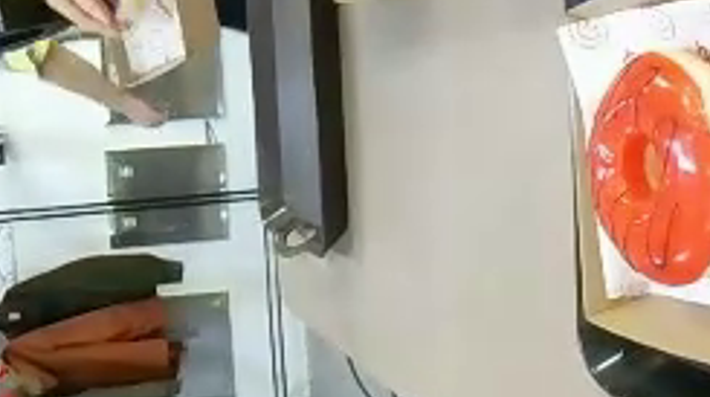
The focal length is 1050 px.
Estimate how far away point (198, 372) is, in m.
4.516
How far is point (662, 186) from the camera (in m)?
0.403
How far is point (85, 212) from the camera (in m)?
4.344
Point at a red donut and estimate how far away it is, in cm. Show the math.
Location: (670, 134)
Edge pixels: (670, 53), (670, 285)
Apparent size = 285 − 53 = 232 px
Real size ≈ 9.1 cm
Distance from the camera = focal length × real size ÷ apparent size = 1050 × 9.1 ÷ 232 = 41.2 cm
